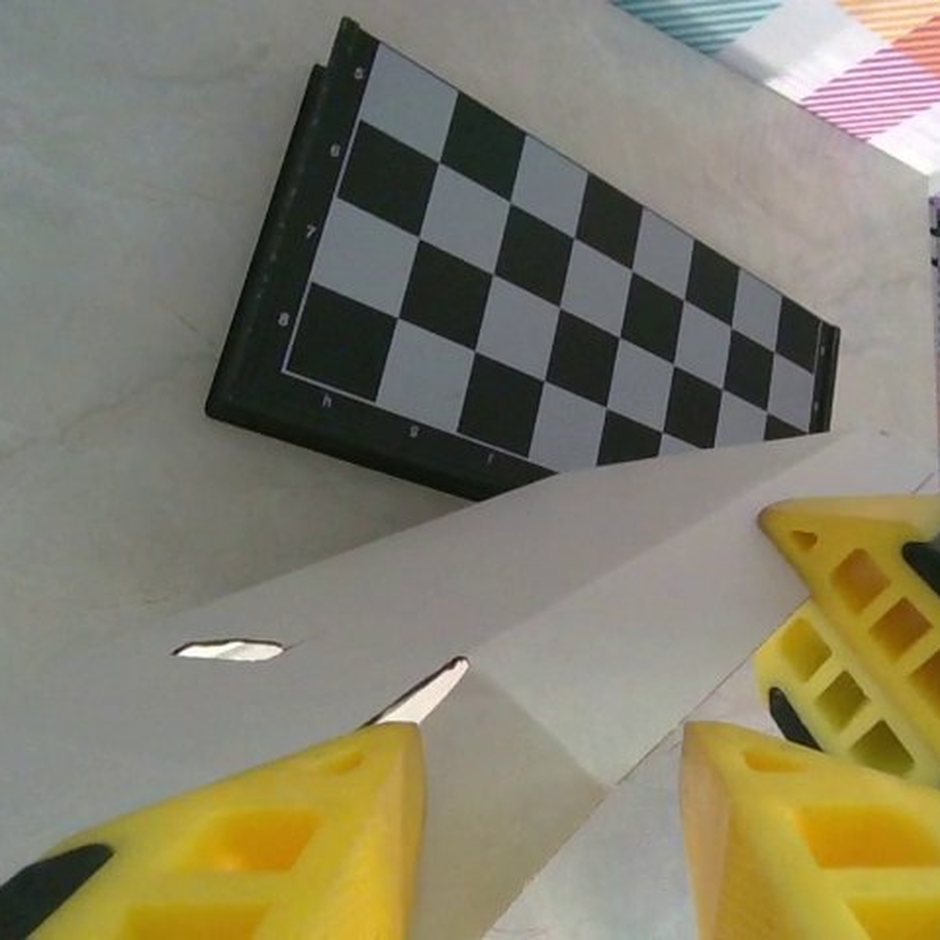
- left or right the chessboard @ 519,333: left
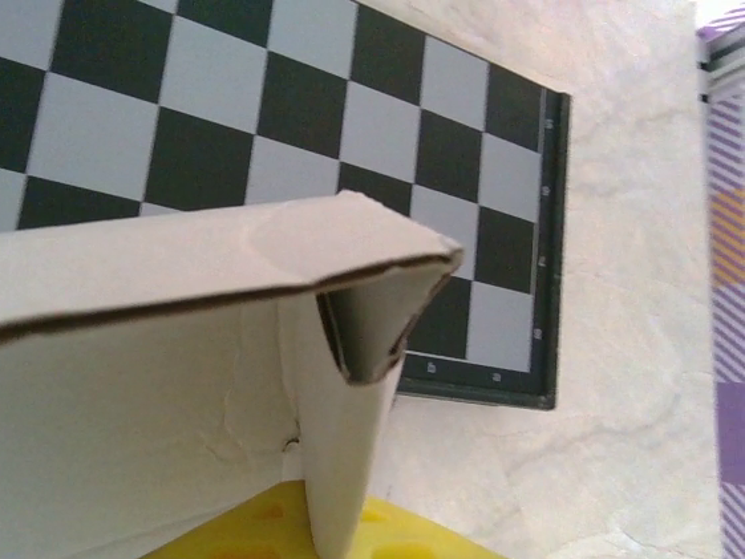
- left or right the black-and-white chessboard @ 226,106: left
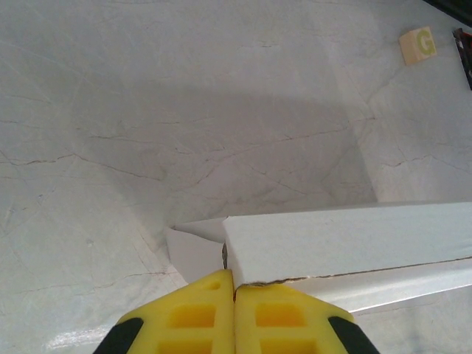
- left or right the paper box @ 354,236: right
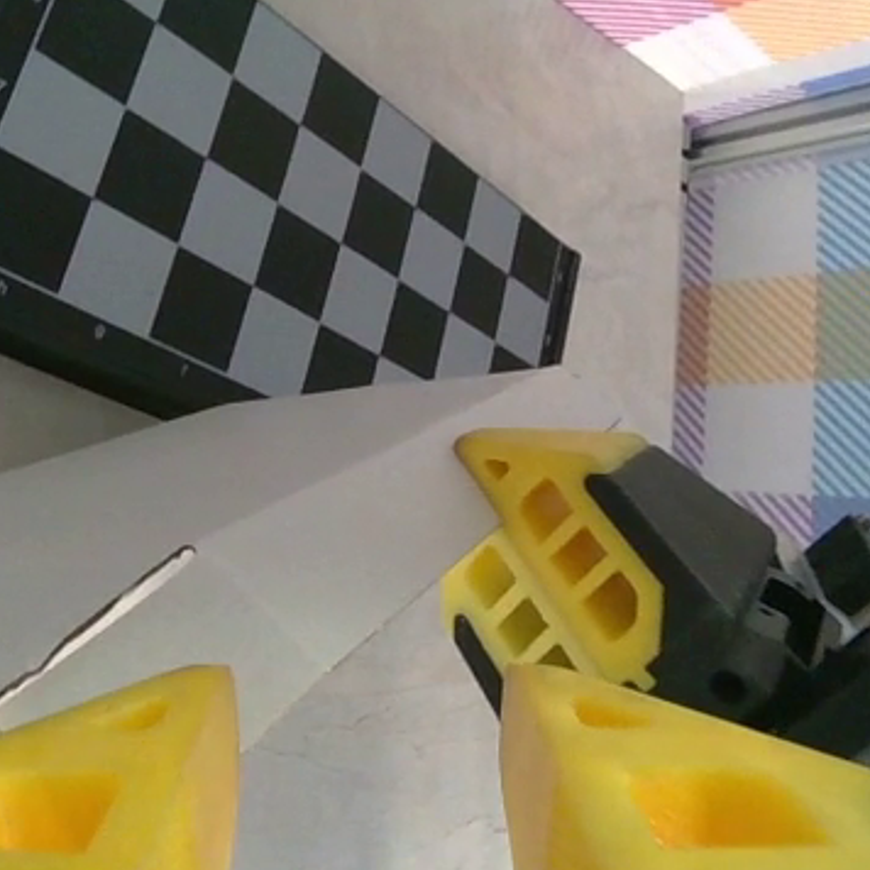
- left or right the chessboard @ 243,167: left
